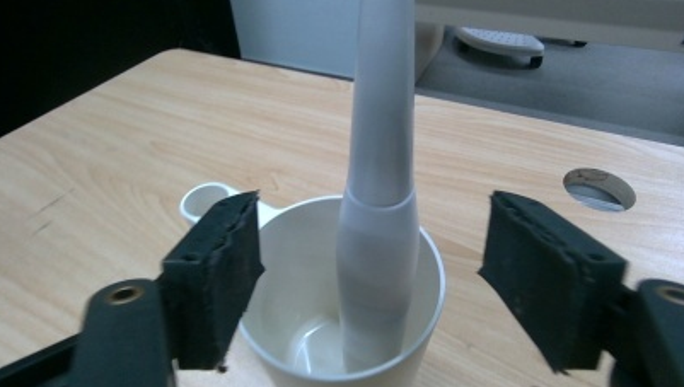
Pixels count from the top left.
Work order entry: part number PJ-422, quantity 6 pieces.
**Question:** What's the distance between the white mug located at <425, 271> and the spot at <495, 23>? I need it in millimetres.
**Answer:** 1262

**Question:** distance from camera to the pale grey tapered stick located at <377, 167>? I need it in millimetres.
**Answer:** 88

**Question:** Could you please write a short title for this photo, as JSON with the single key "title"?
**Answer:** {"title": "Grey rod in a white cup on a wooden table"}

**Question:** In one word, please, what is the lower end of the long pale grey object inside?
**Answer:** Cup

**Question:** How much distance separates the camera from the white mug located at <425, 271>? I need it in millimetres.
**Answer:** 140

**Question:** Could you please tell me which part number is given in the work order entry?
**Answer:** The part number in the work order entry is PJ-422.

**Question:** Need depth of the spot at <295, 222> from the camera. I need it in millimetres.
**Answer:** 157

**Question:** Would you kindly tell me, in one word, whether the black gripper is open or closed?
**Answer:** Open

